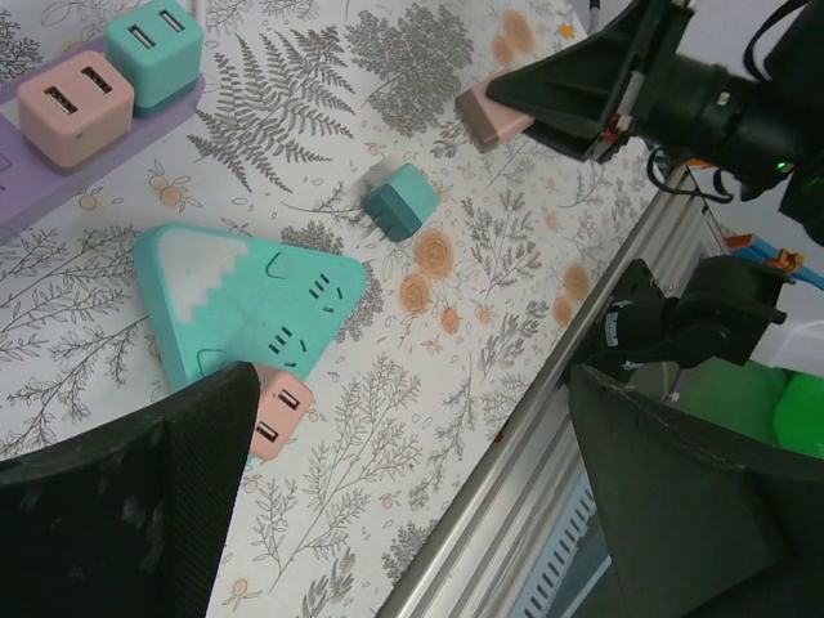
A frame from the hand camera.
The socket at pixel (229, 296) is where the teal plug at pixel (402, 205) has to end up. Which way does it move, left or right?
left

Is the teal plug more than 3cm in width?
yes

